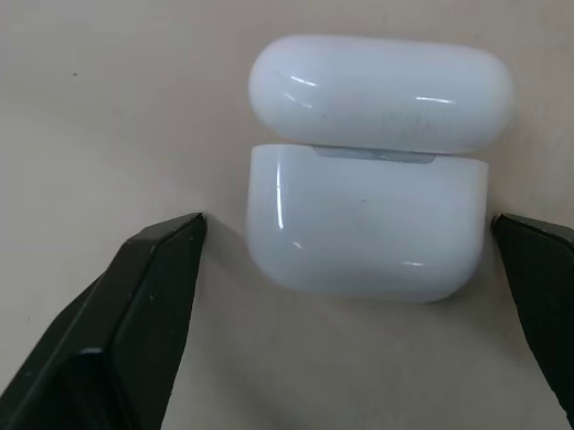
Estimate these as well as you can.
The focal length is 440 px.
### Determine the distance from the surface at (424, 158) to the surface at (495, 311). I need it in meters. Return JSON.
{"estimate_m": 0.040}

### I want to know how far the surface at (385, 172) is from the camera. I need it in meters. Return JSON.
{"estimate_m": 0.077}

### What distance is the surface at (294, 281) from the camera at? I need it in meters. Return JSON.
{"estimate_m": 0.080}

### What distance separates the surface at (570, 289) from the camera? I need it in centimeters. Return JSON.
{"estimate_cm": 7.0}

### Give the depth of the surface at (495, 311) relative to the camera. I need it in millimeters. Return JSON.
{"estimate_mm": 92}

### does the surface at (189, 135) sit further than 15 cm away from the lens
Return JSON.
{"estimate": false}

